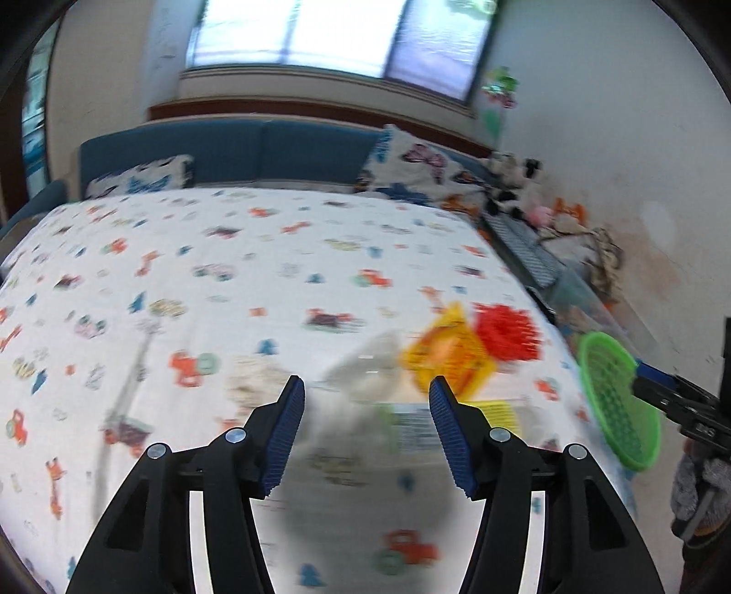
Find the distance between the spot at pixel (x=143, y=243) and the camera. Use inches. 11.5
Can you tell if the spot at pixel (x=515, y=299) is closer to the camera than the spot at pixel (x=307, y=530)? No.
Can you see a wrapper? Yes.
